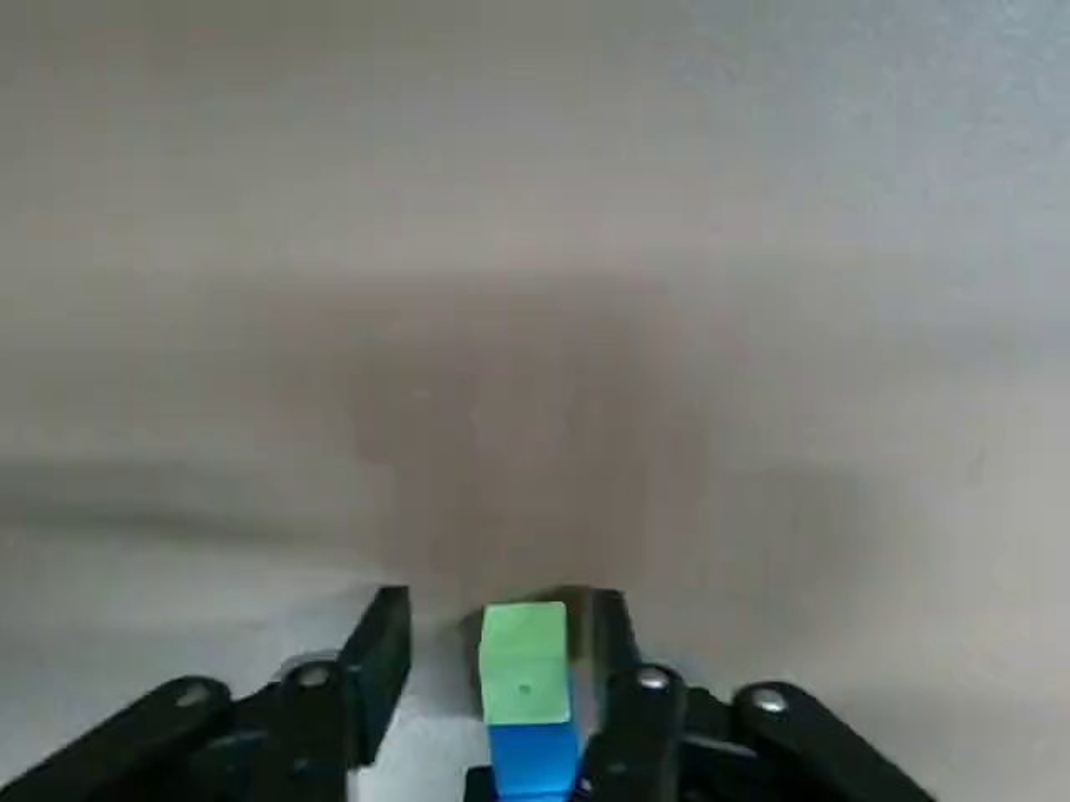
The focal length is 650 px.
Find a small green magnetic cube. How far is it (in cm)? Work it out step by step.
Position in the image: (525, 635)
Edge pixels: (520, 603), (526, 723)
Span in pixels = sqrt((526 - 520)**2 + (723 - 603)**2) = 120 px
Actual span ~ 2.6 cm
Distance from the camera = focal length * actual span / span in pixels = 650 * 2.6 / 120 = 14.1 cm
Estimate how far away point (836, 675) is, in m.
0.160
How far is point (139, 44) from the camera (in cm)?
12.6
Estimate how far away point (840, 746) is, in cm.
8.9
